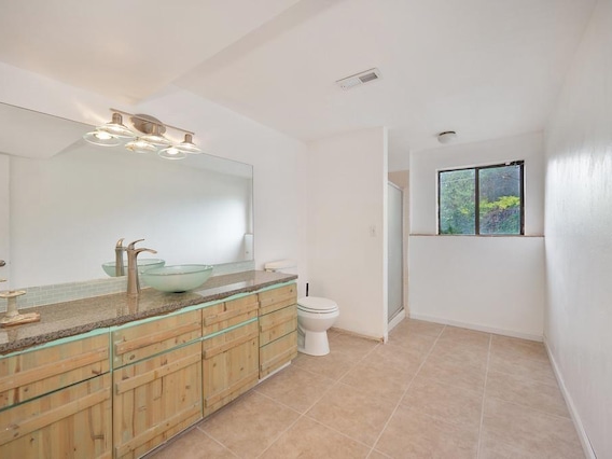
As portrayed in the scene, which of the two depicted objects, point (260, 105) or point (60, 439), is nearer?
point (60, 439)

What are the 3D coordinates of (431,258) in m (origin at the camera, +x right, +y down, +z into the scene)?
(1.71, 0.39, 3.85)

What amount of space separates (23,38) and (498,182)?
448cm

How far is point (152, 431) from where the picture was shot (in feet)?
4.88

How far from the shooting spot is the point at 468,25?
1.55m

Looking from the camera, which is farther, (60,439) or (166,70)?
(166,70)

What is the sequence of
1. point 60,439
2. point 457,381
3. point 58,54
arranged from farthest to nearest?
point 457,381 → point 58,54 → point 60,439

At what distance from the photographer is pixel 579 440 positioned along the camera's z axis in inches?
67.6

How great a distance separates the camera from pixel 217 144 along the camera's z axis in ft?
8.23

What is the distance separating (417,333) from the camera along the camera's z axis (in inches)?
134

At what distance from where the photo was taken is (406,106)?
8.40ft

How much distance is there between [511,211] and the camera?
353 cm

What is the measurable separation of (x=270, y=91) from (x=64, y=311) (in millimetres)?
2030

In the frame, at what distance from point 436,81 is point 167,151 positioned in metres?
2.14

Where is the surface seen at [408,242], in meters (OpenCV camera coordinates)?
(1.46, 0.19, 4.00)

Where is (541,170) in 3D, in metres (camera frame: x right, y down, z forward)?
(2.70, -0.68, 3.27)

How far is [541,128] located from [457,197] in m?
1.12

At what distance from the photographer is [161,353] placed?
153cm

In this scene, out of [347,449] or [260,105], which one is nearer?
[347,449]

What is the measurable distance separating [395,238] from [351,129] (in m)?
1.55

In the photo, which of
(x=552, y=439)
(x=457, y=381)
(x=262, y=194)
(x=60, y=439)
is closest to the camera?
(x=60, y=439)

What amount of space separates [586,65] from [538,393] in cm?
227

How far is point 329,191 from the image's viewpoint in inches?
136
